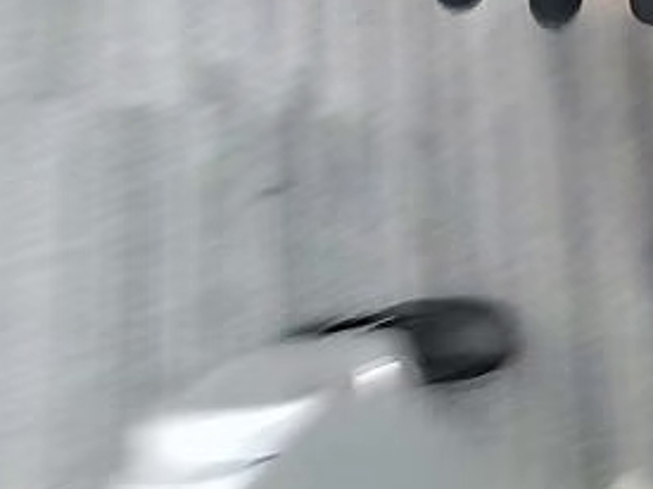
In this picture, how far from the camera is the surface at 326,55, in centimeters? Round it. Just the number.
65
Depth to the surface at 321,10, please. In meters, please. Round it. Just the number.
0.66
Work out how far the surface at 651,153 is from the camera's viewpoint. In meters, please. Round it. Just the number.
0.64
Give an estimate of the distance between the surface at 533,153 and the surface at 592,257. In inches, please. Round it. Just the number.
4
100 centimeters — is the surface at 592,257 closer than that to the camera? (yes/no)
yes
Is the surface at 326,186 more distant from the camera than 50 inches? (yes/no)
no
